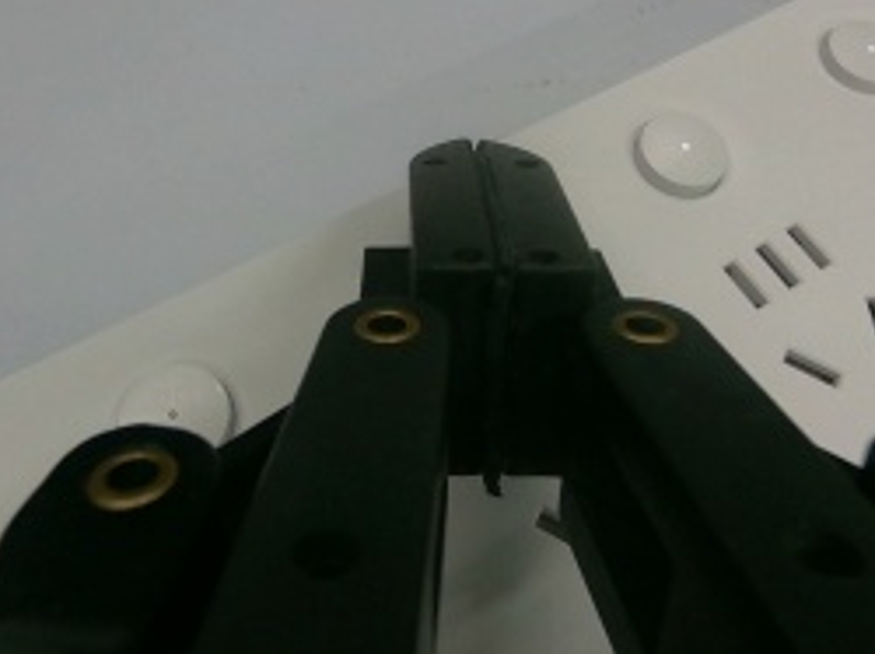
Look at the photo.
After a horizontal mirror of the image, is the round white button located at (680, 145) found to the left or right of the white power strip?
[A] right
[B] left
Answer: A
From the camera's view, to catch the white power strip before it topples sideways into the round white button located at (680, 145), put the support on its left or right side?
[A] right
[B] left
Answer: B
